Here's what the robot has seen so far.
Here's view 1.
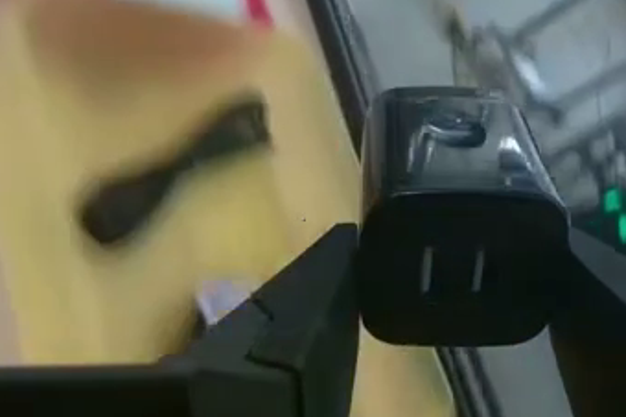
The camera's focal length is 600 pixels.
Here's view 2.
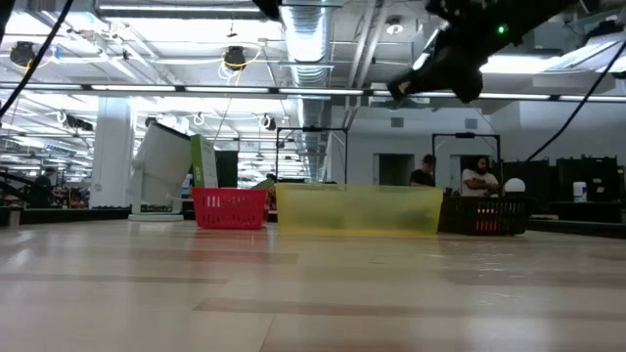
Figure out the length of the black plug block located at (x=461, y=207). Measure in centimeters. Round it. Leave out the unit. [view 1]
5
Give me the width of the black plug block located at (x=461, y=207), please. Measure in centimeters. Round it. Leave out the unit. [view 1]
3
